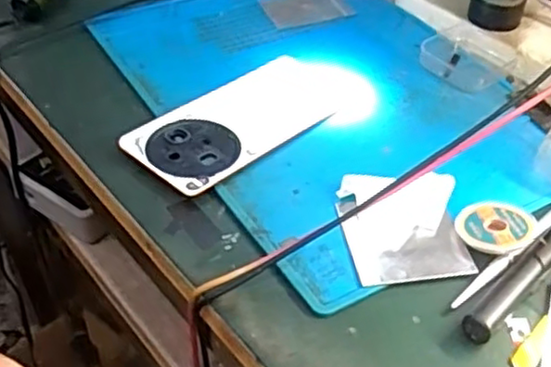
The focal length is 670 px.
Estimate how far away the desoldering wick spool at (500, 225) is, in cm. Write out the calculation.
Opposite edges: (453, 224), (536, 224)
Real span ≈ 4.9 cm
Span in the image = 536 - 453 = 83 px
Distance = focal length × real span / span in the image = 670 × 4.9 / 83 = 39.6 cm
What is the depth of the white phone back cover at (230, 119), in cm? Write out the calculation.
Opposite edges: (148, 171), (340, 76)
Real span ≈ 14.7 cm
Span in the image = √((340 - 148)² + (171 - 76)²) = 214 px
Distance = focal length × real span / span in the image = 670 × 14.7 / 214 = 46.0 cm
